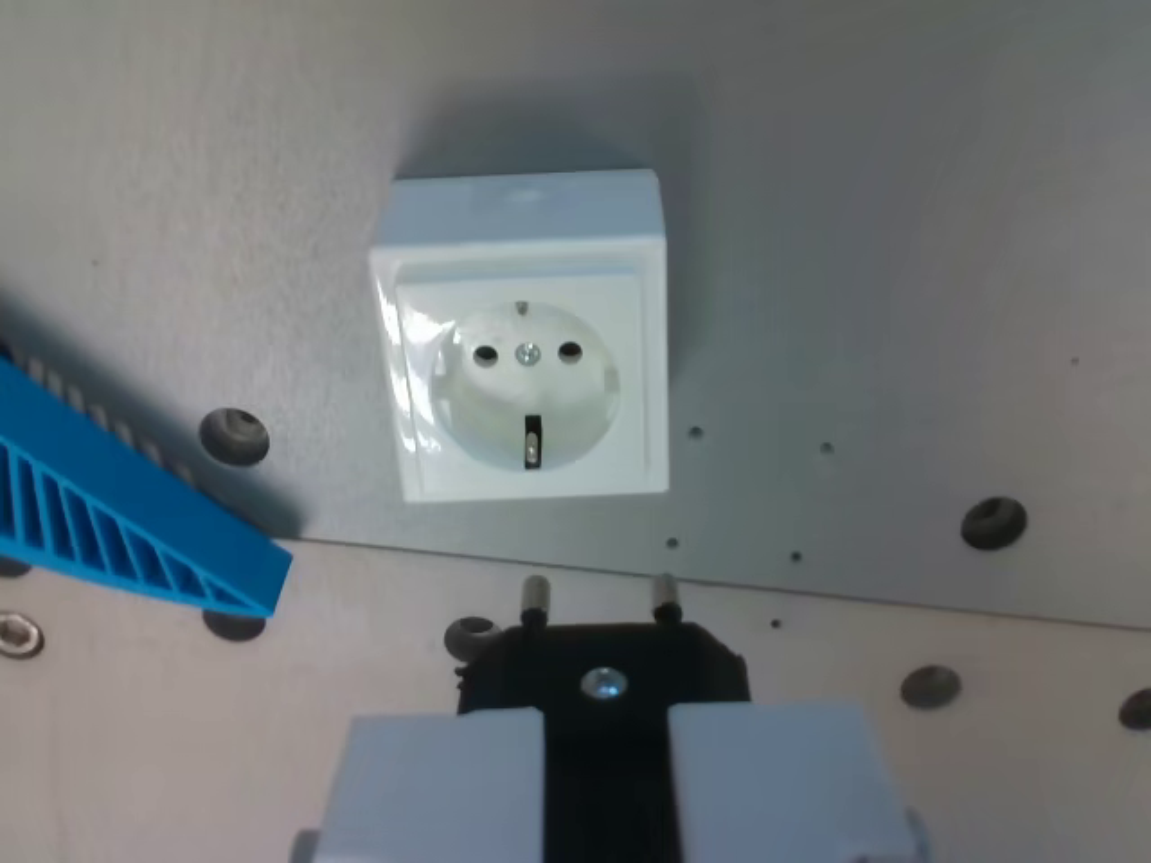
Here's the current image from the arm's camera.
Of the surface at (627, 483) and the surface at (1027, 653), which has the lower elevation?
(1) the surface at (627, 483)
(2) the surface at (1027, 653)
(2) the surface at (1027, 653)
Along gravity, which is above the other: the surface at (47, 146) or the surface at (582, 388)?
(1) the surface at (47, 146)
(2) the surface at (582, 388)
(2) the surface at (582, 388)
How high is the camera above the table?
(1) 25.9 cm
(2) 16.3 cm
(1) 25.9 cm
